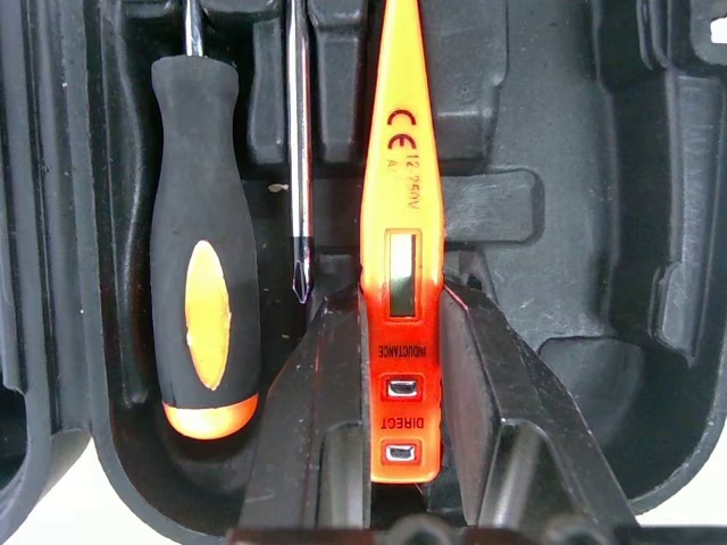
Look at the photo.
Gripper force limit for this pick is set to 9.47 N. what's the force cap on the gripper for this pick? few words 9.47 N
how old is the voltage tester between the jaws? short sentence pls Can't tell its age from the photo.
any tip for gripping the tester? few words grip gently, avoid crushing the display
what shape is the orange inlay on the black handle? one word Oval
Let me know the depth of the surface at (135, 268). roughly 96mm
